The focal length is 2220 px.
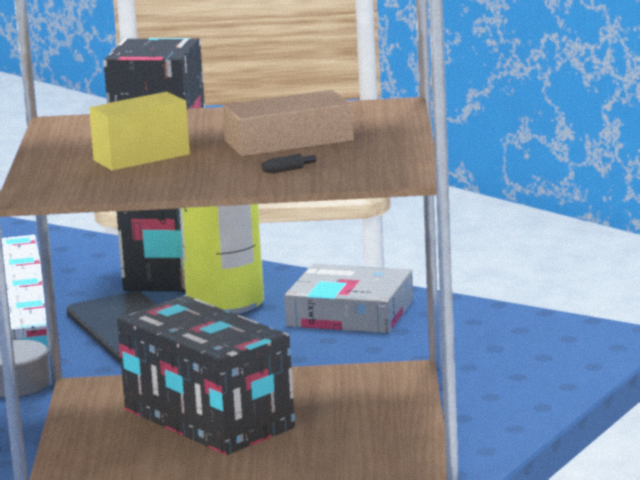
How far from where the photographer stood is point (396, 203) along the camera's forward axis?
4.672m

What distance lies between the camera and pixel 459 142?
4.706m

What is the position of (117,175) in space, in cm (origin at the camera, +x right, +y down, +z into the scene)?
(-13.9, -4.4, 152.6)

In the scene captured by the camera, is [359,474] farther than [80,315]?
No

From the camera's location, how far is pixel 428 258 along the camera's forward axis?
5.623 ft

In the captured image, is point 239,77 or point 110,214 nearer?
point 110,214

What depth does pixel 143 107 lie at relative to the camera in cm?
154.2

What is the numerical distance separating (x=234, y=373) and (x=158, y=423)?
10.0 cm

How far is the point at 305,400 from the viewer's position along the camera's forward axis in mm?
1682

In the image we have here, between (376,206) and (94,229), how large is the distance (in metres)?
1.479

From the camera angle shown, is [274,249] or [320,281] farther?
[274,249]

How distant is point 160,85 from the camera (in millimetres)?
1874

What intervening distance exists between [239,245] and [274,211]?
1.389 m

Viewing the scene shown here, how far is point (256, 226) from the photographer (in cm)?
186.2

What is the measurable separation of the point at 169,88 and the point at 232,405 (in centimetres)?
38.3

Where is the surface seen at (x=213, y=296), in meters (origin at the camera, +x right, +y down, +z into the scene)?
(-0.089, 0.047, 1.861)

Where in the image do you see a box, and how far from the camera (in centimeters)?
(207, 373), 158.6 centimeters

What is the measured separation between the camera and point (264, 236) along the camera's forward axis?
4.514 metres
